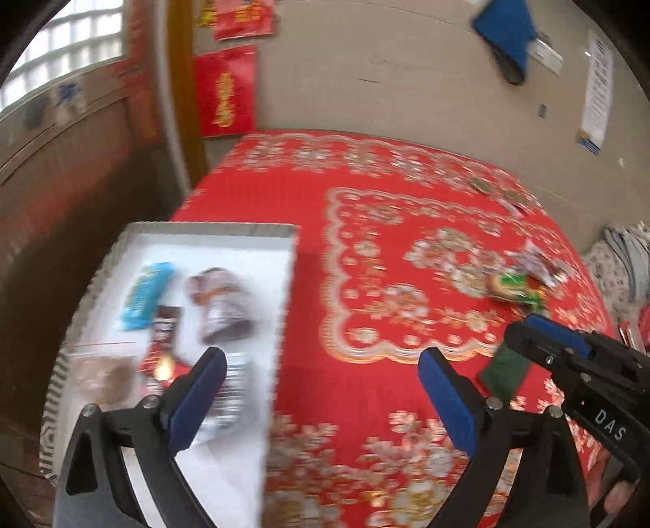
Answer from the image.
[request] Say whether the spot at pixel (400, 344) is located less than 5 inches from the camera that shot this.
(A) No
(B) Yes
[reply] A
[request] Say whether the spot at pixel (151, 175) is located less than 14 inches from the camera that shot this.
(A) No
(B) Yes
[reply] A
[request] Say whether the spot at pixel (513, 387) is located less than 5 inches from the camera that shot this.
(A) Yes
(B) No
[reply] B
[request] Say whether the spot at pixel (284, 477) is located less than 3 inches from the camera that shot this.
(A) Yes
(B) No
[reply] B
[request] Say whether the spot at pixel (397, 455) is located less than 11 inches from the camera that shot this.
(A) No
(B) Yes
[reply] B
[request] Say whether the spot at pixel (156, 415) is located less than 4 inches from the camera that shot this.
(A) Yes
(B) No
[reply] A
